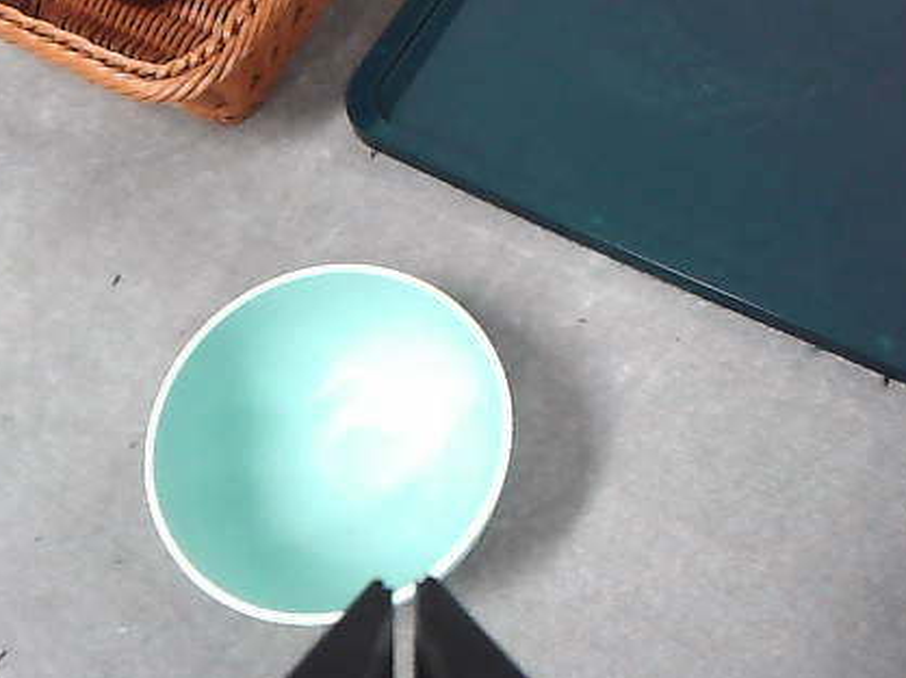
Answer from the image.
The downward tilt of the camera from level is 63 degrees.
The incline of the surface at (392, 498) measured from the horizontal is 17 degrees.
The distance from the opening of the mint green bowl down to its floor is 0.05 metres.
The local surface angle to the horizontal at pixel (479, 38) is 1 degree.
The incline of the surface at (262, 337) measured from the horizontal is 69 degrees.
